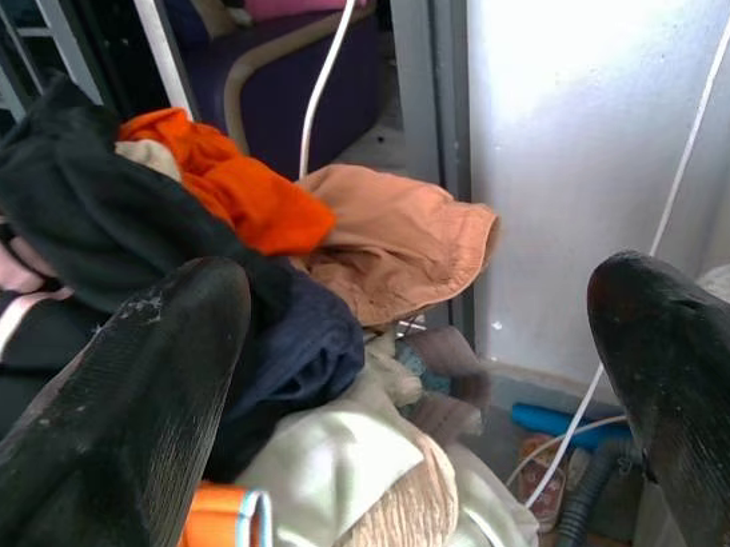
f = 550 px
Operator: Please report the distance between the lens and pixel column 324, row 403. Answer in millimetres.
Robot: About 239 mm
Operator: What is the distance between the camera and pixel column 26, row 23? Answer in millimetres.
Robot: About 980 mm
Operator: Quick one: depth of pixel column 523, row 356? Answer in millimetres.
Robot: About 934 mm
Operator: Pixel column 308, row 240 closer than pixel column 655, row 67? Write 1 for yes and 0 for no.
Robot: 1
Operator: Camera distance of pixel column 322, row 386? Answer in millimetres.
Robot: About 237 mm
